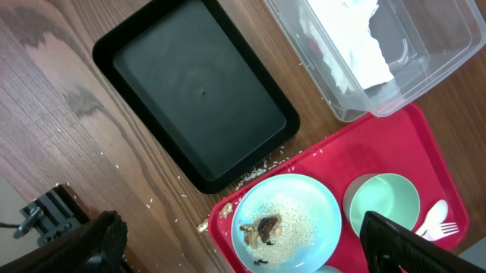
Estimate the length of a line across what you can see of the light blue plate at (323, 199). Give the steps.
Actual span ~ 18.7 cm
Edge pixels: (231, 223), (341, 223)
Span in pixels = 341 - 231 = 110 px
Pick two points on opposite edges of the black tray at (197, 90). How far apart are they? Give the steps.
Actual span ~ 20.8 cm
Edge pixels: (145, 126), (249, 48)
Span in pixels = sqrt((249 - 145)**2 + (126 - 48)**2) = 130 px
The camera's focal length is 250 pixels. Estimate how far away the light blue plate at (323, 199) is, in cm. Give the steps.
Depth = focal length * actual span / span in pixels = 250 * 18.7 / 110 = 42.5 cm
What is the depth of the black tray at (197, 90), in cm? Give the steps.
Depth = focal length * actual span / span in pixels = 250 * 20.8 / 130 = 40.0 cm
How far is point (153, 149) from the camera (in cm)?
39.8
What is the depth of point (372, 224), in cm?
8.7
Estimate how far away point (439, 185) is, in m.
0.449
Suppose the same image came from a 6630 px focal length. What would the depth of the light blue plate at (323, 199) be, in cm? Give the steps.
Depth = focal length * actual span / span in pixels = 6630 * 18.7 / 110 = 1127.1 cm
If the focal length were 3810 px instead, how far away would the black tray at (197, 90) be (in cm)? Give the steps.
Depth = focal length * actual span / span in pixels = 3810 * 20.8 / 130 = 609.6 cm
